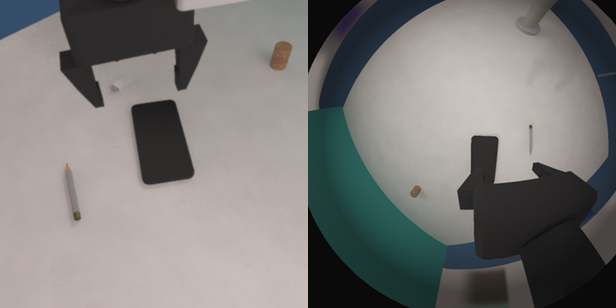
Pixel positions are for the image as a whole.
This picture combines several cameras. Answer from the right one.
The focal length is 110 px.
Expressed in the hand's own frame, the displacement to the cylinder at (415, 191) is 0.264 m to the left, 0.181 m down and 0.141 m forward.
